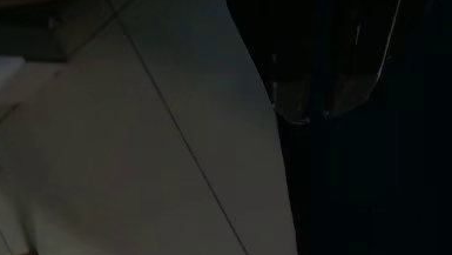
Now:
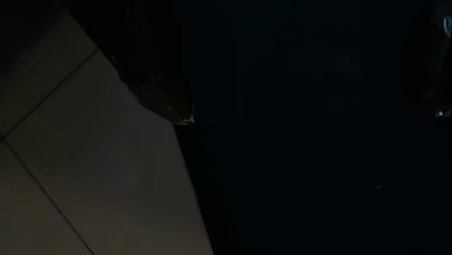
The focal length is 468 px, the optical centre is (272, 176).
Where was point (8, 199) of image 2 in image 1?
[115, 69]
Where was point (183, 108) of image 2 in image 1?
on the gripper
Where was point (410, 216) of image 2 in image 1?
out of view
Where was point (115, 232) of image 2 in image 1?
[198, 110]
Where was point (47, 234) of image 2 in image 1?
[143, 104]
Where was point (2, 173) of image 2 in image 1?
[113, 46]
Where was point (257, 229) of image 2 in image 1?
[322, 124]
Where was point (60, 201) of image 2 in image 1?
[156, 77]
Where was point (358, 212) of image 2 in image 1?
[421, 118]
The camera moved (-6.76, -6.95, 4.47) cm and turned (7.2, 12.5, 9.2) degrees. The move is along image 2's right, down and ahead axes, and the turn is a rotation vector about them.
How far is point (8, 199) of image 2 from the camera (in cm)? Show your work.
In image 1: (115, 69)
Lens distortion: small
Corrected for the turn = (115, 69) rotated by (-7.2, -12.5, -9.2) degrees = (-17, 159)
Disparity in y = 159 − 199 = -40 px
Pixels from centre = 159 − 176 = -17 px
Depth = (focal length × move down − pixels from centre × move ahead) ÷ disparity = (468 × (-6.95) − (-17) × 4.47) ÷ (-40) = (-3252.6 − (-75.99)) ÷ (-40) = -3176.61 ÷ (-40) = 79.4 cm
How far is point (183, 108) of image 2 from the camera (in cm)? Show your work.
In image 1: it moves with the camera, so can't triangulate
Depth ≈ 10.7 cm
